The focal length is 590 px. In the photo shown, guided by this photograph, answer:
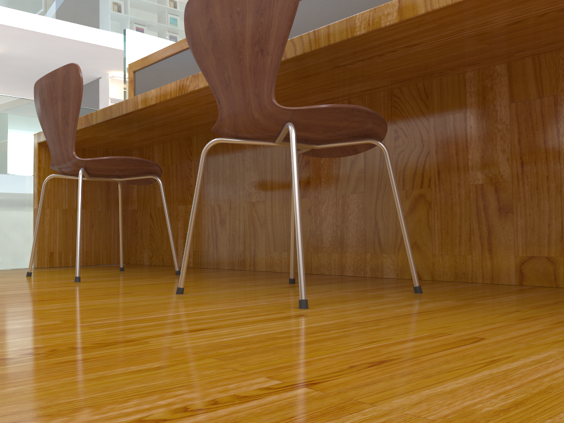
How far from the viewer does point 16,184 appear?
2.61 metres

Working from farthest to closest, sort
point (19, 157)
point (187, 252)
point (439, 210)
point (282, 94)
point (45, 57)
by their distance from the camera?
point (45, 57) → point (19, 157) → point (282, 94) → point (439, 210) → point (187, 252)

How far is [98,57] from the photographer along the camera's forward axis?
8.60 metres

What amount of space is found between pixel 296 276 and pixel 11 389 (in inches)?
54.0

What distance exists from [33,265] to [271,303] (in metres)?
1.83

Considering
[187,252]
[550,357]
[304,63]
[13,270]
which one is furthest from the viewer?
[13,270]

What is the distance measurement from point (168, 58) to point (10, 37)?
5925 millimetres

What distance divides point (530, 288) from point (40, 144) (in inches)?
83.8

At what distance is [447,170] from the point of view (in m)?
1.62

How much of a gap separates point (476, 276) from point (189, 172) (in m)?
1.38

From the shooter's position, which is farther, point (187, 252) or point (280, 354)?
point (187, 252)

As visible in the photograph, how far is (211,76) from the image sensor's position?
4.37ft

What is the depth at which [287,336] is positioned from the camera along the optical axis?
2.58 feet

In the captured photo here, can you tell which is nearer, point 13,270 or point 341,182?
point 341,182

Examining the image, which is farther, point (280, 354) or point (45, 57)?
point (45, 57)

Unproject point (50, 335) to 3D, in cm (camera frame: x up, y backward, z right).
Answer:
(-17, -82, -32)

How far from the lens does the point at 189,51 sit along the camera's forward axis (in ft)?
8.64

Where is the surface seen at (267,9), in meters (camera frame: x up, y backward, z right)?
(0.40, -1.17, -0.03)

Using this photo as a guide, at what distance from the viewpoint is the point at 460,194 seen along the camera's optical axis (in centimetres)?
159

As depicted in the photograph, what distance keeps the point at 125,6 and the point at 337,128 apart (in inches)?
316

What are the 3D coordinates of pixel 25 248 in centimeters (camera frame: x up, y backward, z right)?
(-17, -263, -114)

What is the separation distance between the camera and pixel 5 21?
7192 mm

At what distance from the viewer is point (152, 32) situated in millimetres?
8712
